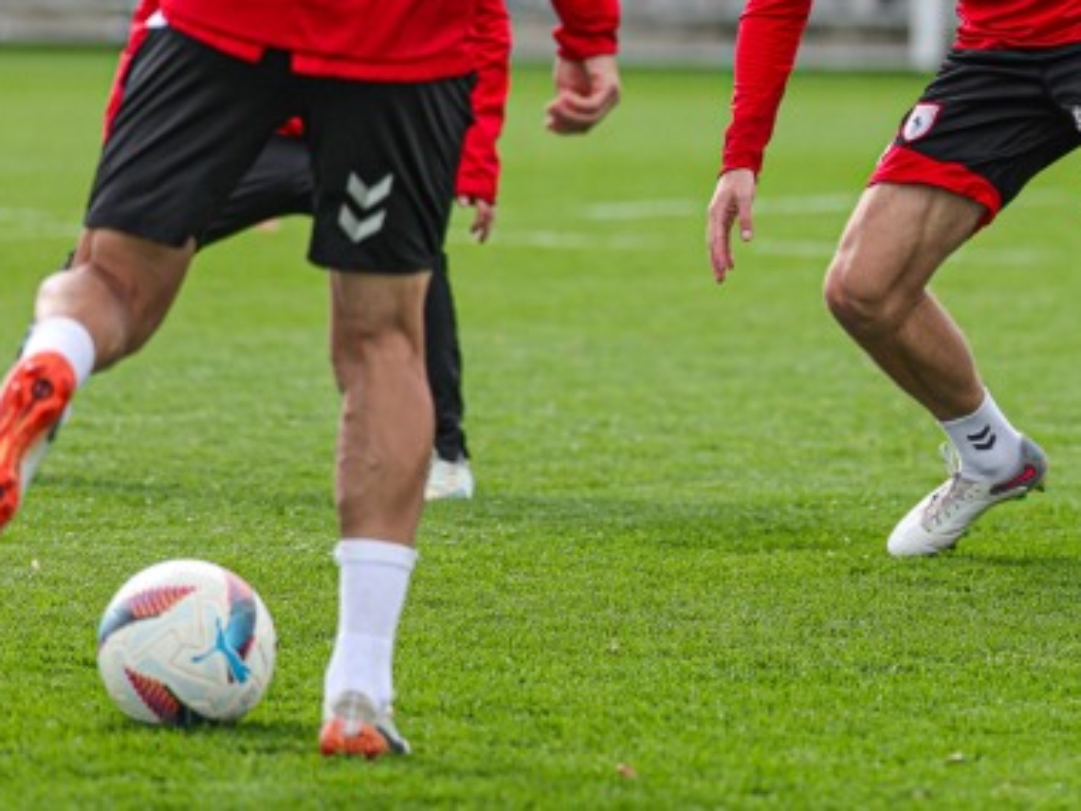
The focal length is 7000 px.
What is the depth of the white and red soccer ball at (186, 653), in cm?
986.7
